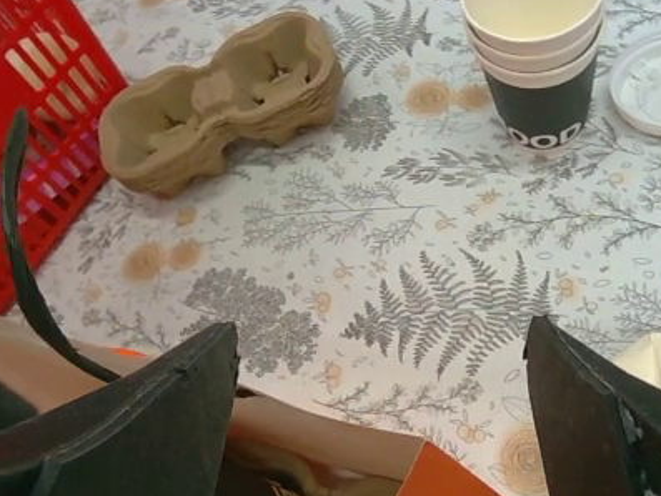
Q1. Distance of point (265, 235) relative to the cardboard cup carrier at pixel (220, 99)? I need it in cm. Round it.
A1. 12 cm

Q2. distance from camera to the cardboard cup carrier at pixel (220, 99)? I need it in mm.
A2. 556 mm

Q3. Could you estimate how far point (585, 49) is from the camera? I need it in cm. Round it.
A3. 40 cm

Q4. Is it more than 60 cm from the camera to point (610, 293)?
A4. no

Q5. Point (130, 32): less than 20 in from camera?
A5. no

